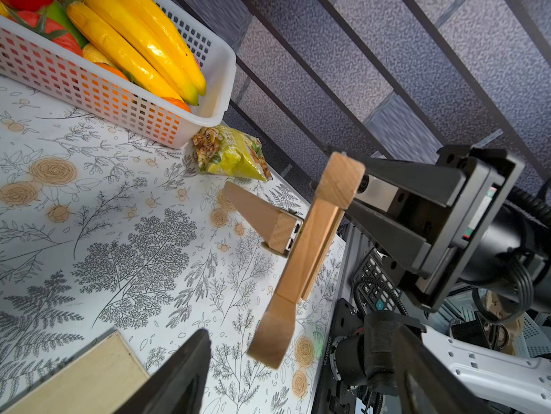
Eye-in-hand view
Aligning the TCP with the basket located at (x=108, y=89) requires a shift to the left.
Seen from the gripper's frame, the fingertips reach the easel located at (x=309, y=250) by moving 0.2 inches to the right, 0.5 inches up and 1.4 inches forward.
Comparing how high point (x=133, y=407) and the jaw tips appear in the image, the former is lower.
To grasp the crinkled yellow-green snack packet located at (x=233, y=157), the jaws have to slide left.
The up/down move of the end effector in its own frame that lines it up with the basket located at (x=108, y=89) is 3.1 inches up.
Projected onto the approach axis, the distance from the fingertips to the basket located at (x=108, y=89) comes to 10.4 inches.
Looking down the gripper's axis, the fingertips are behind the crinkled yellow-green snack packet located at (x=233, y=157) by 13.3 inches.
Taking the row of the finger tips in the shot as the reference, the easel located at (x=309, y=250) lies above it.
